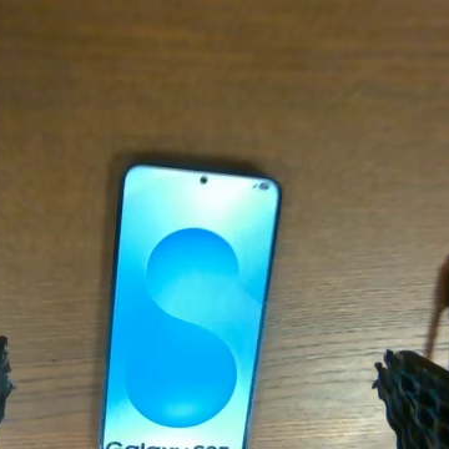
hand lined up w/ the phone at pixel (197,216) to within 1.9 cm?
yes
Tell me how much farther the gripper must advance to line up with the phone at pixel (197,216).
The phone at pixel (197,216) is 4 in ahead.
